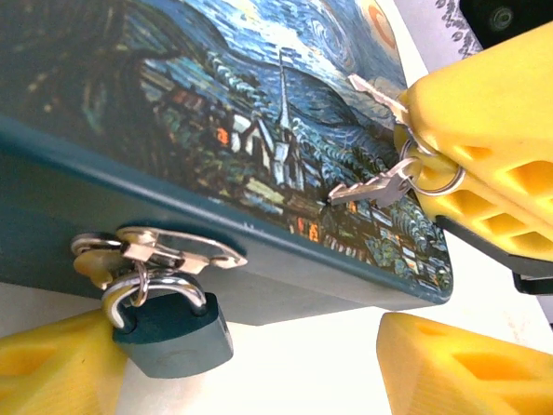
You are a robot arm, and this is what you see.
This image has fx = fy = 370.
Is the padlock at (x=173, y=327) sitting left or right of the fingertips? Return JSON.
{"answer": "left"}
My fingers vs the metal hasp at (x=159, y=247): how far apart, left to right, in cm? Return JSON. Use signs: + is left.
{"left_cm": 1.6}
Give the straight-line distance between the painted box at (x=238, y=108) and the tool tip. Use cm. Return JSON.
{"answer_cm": 5.7}
